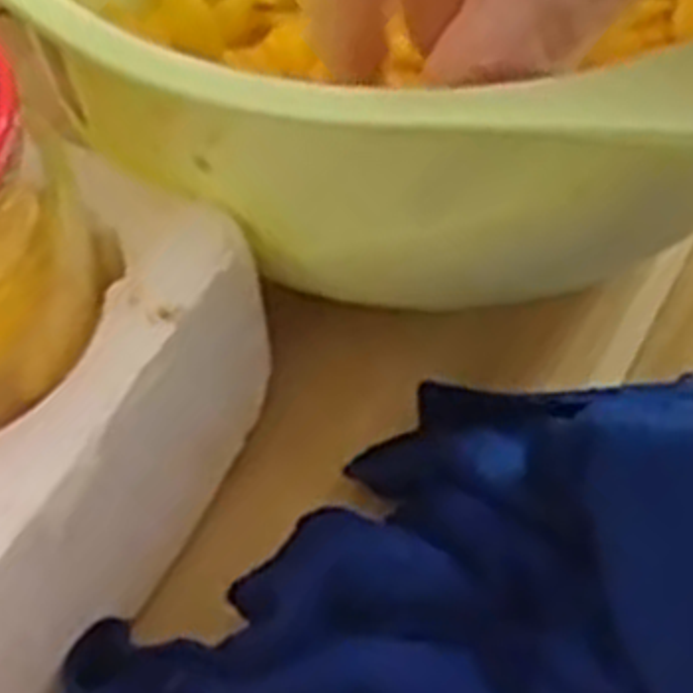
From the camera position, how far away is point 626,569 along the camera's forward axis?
0.335m

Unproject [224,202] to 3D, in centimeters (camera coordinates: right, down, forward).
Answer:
(-2.9, -3.4, 35.8)

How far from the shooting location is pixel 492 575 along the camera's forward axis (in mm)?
362

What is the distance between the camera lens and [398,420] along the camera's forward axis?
1.347 feet

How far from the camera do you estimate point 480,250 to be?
0.361 m

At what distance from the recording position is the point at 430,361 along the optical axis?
0.421 m

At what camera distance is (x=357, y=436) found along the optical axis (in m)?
0.407

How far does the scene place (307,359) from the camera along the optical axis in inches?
16.01

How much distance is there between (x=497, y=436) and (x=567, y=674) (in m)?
0.071

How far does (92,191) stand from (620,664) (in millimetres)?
165

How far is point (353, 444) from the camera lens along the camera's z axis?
1.330 feet

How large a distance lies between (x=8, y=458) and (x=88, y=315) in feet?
0.126

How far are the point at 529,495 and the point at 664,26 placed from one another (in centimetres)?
14.4

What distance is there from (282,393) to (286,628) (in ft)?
0.249

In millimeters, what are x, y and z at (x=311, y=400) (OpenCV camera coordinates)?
(-9, 14, 405)

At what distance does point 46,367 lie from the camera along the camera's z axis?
33.0cm

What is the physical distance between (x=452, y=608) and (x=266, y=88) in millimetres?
128

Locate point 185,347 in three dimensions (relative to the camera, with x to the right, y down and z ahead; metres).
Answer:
(-0.036, 0.000, 0.343)
